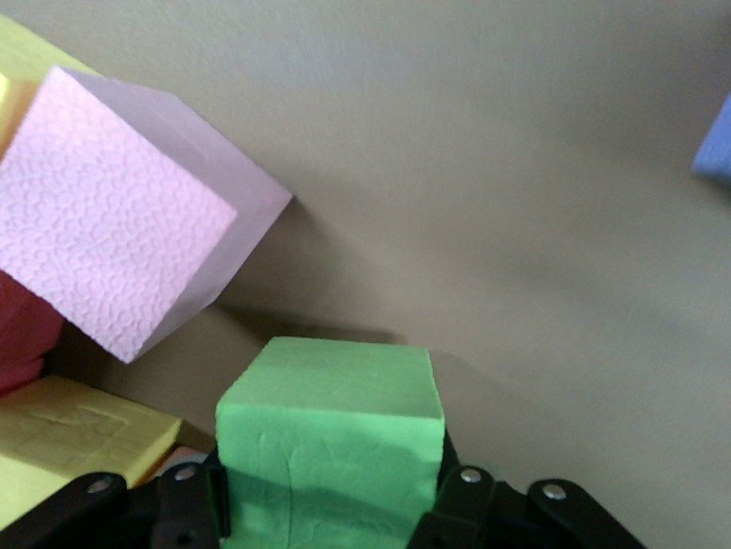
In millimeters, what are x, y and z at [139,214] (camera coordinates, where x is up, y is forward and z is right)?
(18, 123, -64)

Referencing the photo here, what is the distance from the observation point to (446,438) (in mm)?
137

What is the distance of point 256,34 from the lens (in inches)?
6.35

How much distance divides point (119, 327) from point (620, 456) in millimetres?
210

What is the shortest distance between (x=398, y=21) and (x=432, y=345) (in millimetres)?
126

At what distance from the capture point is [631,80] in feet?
0.515

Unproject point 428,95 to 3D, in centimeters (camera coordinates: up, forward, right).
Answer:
(6.8, 16.3, 2.2)

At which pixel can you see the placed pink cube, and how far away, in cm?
(119, 224), 12.4 cm

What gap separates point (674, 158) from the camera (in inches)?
6.42

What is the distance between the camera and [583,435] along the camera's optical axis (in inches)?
7.72

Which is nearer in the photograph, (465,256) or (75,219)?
(75,219)

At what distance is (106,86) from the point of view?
126 mm

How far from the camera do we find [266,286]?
0.612 feet

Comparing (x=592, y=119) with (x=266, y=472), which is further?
(x=592, y=119)

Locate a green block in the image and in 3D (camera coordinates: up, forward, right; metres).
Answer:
(331, 440), at (-0.042, 0.114, -0.010)

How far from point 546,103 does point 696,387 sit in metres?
0.135

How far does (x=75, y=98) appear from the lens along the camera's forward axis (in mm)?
115

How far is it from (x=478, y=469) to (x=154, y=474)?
137 mm

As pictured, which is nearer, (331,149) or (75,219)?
(75,219)
